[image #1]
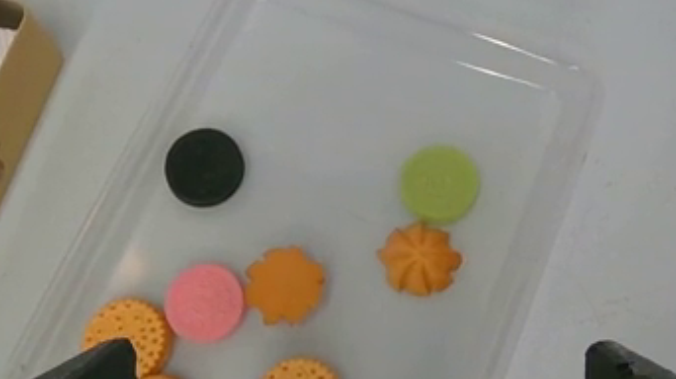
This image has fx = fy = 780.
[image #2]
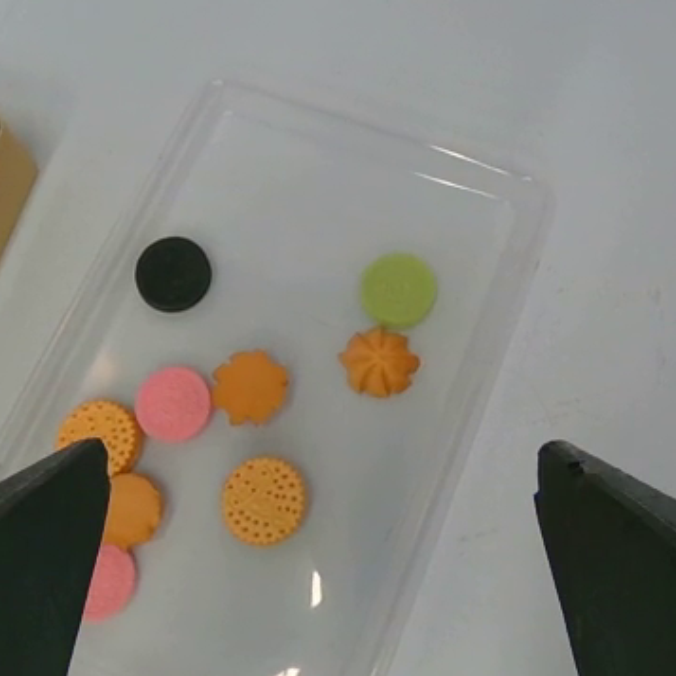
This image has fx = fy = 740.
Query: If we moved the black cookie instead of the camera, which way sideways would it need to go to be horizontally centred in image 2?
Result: Right
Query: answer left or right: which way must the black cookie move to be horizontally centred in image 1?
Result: Right
